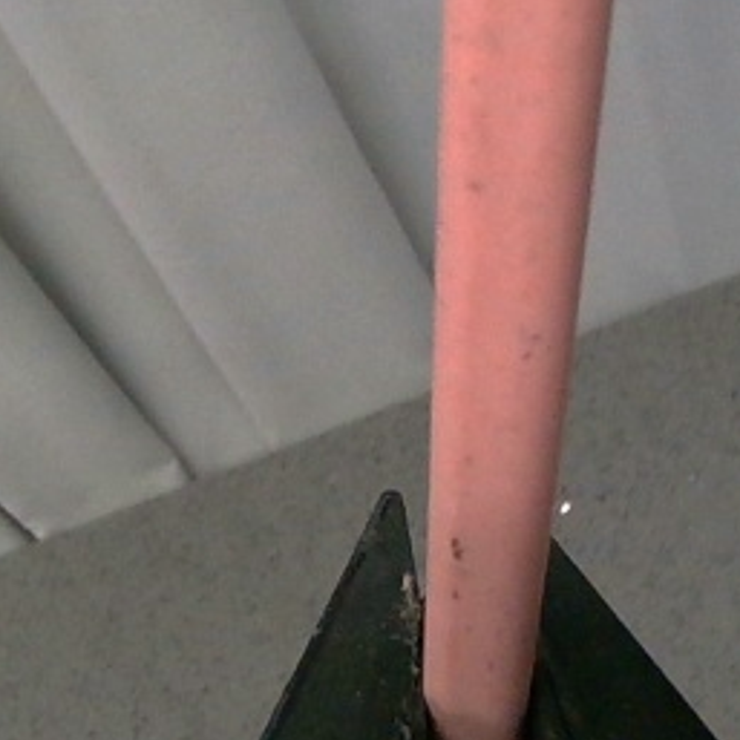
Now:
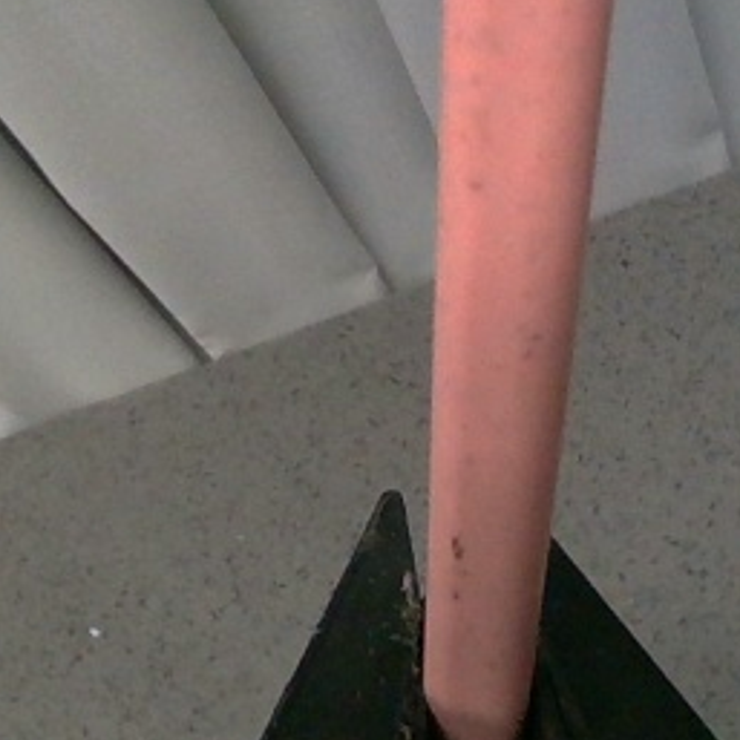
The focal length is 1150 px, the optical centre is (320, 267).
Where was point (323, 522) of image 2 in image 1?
[114, 690]
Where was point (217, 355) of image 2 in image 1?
[42, 536]
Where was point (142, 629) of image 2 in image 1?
out of view
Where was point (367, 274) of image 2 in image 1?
[169, 465]
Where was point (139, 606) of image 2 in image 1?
out of view
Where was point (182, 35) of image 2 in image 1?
out of view
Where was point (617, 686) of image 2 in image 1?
on the gripper
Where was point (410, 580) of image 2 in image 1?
on the gripper
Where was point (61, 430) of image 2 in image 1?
out of view
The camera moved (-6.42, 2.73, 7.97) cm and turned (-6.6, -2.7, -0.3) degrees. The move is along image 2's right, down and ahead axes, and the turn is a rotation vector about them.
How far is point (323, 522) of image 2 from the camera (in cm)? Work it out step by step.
Same point in image 1: (114, 690)
Lens distortion: small
Without the rotation = (114, 690) rotated by (6.6, 2.7, 0.3) degrees = (174, 542)
Disparity in x = 174 - 323 = -149 px
Pixels from centre = 174 - 320 = -146 px
Depth = (focal length * move right - pixels from centre * move ahead) / disparity = (1150 * (-6.42) - (-146) * 7.97) / (-149) = (-7383 - (-1163.62)) / (-149) = -6219.38 / (-149) = 41.7 cm
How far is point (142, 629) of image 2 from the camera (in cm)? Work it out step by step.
Same point in image 1: out of view, so can't triangulate
Estimated depth: about 41.4 cm
